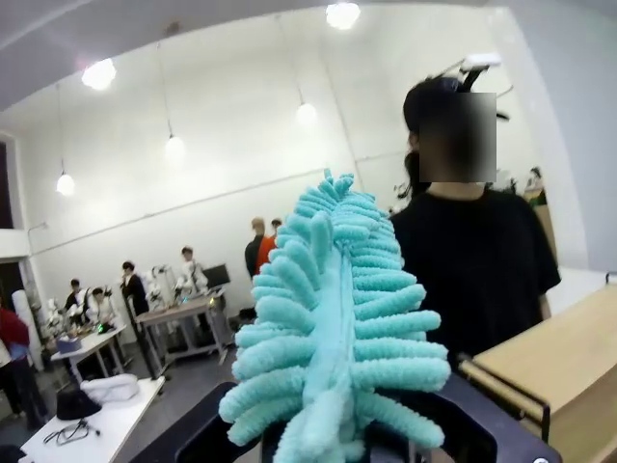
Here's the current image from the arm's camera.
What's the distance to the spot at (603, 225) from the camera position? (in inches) It's about 62.9 in away.
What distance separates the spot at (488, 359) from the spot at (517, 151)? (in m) Somewhere around 2.754 m.
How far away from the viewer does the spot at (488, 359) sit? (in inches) Close to 17.8 in.
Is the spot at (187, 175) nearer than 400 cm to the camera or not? No.
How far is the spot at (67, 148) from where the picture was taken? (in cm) Roughly 530.5 cm.
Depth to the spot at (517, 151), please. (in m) Looks like 2.566 m.
